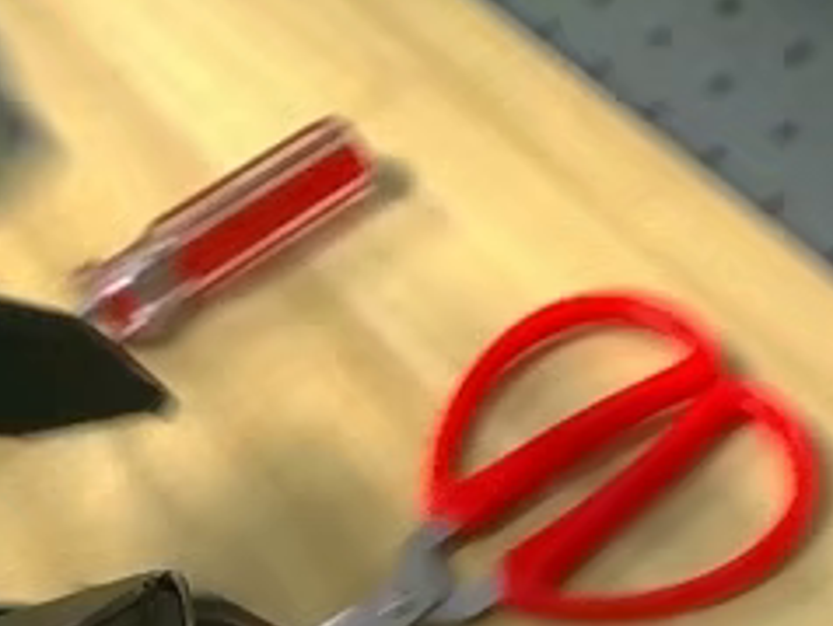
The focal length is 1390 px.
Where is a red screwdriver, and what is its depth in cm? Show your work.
Pixel: (232, 232)
Edge pixels: (201, 193), (251, 270)
Span in the image = √((251 − 201)² + (270 − 193)²) = 92 px
Physical span ≈ 2.4 cm
Depth = focal length × physical span ÷ span in the image = 1390 × 2.4 ÷ 92 = 36.3 cm
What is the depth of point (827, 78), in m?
0.31
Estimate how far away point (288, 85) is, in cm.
40.9
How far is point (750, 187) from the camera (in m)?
0.35
